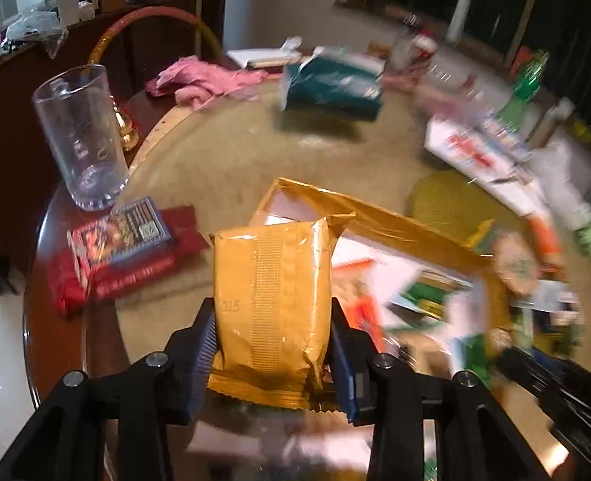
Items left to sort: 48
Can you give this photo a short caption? Gripper holding a yellow-orange packet
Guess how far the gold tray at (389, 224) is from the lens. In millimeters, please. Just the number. 238
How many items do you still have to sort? I still have 48 items to sort.
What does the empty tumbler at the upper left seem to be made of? It seems to be made of clear glass or clear plastic.
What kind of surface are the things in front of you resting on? They are on a cluttered brown table with a curved, dark edge.
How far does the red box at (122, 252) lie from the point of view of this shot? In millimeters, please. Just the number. 208
